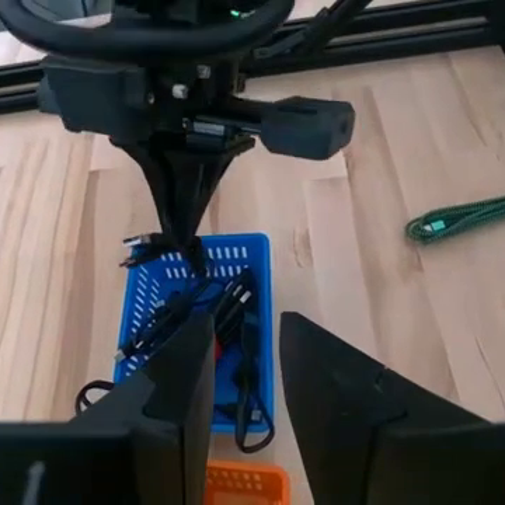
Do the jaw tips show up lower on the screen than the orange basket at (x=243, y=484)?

No.

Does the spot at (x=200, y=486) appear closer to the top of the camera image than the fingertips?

No.

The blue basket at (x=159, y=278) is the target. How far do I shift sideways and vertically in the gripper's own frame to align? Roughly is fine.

It's 6 cm left and 10 cm down.

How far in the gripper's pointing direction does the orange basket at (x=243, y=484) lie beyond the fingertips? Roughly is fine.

About 14 cm.

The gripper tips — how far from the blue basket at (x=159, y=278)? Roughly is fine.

Around 31 cm, I'd say.

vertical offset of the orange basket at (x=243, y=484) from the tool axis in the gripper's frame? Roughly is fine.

About 19 cm down.

